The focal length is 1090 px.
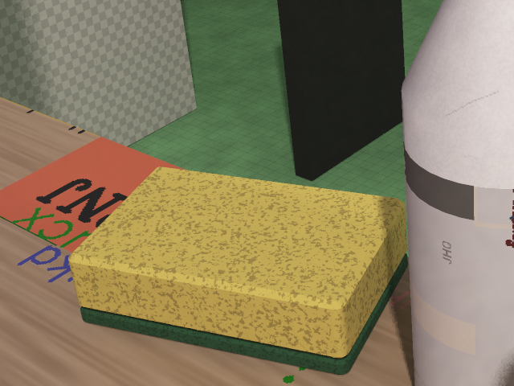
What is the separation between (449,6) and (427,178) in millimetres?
44

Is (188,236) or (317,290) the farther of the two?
(188,236)

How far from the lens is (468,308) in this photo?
0.959 feet

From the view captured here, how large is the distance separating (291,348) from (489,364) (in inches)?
3.07

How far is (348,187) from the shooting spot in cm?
166.1

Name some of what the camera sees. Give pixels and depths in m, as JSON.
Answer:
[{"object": "sponge", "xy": [245, 266], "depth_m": 0.361}]

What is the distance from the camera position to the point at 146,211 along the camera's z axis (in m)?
0.40

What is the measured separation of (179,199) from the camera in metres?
0.40

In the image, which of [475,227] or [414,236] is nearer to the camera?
[475,227]

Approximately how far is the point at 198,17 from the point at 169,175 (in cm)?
195.8

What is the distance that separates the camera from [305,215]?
385mm

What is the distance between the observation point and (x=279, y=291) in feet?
1.14

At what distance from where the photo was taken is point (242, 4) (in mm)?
2379

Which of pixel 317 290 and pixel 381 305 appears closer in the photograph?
pixel 317 290

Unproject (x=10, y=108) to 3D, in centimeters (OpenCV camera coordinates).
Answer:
(-12.7, -4.3, 55.9)

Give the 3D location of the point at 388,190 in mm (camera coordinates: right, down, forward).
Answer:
(198, -4, 1642)

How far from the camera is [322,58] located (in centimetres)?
161.6

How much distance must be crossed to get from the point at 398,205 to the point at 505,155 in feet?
0.40
